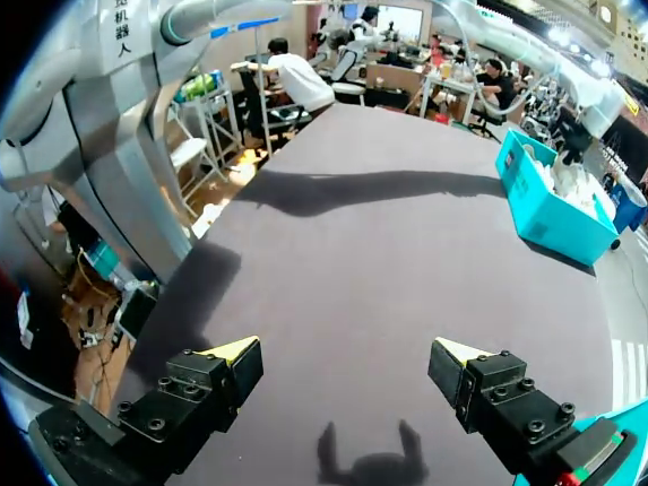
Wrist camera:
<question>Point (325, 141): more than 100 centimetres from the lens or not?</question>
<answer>No</answer>
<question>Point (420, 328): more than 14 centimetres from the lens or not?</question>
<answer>Yes</answer>
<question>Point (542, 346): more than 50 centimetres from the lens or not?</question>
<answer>No</answer>
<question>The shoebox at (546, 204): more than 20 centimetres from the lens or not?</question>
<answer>Yes</answer>
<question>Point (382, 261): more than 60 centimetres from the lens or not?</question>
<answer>No</answer>
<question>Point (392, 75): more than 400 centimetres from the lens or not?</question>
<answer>No</answer>
